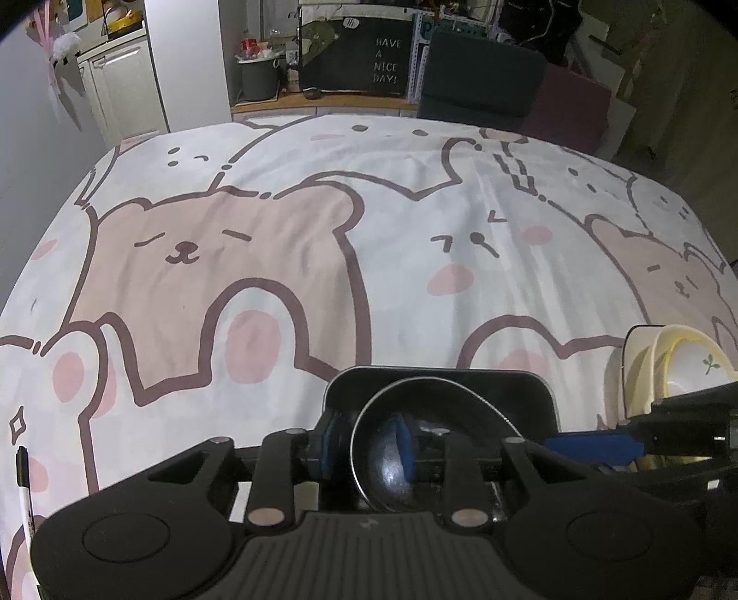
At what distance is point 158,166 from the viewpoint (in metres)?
0.377

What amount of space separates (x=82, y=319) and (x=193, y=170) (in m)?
0.241

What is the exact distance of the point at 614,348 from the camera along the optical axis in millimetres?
268

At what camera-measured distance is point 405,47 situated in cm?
139.1

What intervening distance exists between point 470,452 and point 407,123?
1.694ft

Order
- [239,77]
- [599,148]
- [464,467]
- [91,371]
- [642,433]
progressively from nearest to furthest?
[464,467] < [642,433] < [91,371] < [239,77] < [599,148]

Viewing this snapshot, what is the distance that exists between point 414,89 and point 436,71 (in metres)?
0.981

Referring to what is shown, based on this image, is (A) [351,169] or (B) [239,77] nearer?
(A) [351,169]

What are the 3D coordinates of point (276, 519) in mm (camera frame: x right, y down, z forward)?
(-18, 36, 59)

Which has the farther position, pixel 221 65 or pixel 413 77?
pixel 413 77

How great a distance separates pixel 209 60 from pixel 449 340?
2053 millimetres

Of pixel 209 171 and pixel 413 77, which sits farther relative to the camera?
pixel 413 77

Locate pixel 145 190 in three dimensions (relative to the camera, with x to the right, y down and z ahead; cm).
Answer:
(-28.6, -18.9, 34.7)

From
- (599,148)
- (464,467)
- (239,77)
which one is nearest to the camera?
(464,467)

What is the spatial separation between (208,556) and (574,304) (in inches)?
13.50

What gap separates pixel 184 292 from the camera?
0.877 ft

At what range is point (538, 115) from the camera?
145.2 cm

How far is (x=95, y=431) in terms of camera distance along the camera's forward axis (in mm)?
198

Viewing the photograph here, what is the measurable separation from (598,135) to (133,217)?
246.2 centimetres

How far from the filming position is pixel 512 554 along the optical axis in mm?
47

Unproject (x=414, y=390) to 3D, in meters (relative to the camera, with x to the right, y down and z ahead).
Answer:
(0.025, 0.028, 0.180)

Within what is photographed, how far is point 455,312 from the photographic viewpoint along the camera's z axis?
275 mm

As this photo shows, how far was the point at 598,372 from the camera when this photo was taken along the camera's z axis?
253 mm
